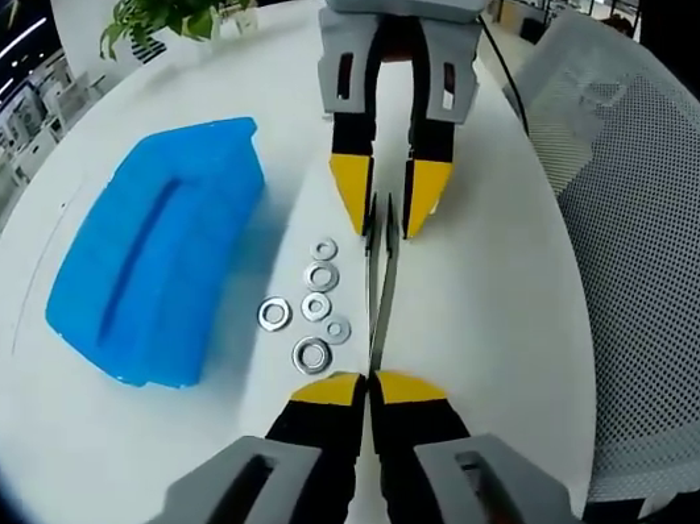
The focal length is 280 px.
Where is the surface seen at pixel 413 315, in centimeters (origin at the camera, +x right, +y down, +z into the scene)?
(3.2, 2.8, 13.9)

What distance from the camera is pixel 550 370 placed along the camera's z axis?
113 mm

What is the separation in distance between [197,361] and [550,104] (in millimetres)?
399

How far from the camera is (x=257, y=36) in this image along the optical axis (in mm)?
507

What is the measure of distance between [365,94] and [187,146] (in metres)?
0.145

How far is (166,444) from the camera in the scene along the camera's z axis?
106 mm

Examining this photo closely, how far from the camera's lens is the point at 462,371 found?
12.1 cm

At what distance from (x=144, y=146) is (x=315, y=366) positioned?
21.5cm

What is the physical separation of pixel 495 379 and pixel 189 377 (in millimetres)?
155

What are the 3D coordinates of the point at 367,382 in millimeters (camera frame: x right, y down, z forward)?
(7, 57, 123)

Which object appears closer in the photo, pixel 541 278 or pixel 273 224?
pixel 541 278

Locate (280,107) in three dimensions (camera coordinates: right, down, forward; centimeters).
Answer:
(-7.7, -16.5, 26.0)

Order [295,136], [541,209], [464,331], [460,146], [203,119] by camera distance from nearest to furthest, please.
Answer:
[464,331]
[541,209]
[460,146]
[295,136]
[203,119]

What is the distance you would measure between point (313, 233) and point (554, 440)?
18.7 cm

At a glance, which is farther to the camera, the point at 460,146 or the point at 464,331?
the point at 460,146

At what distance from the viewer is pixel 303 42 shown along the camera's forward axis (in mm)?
405

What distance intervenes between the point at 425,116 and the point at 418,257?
3.07 inches

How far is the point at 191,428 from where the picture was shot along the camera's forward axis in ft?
0.370

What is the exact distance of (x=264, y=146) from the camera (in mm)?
223

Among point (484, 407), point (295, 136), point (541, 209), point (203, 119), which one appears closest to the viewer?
point (484, 407)

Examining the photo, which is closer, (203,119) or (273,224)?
(273,224)

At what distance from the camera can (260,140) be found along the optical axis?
0.229 m

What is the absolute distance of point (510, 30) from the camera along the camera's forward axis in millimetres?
2961
